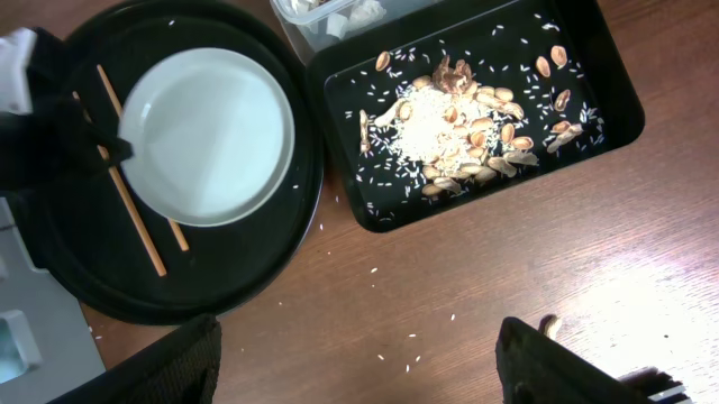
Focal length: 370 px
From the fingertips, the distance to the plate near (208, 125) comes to 36.9 centimetres.
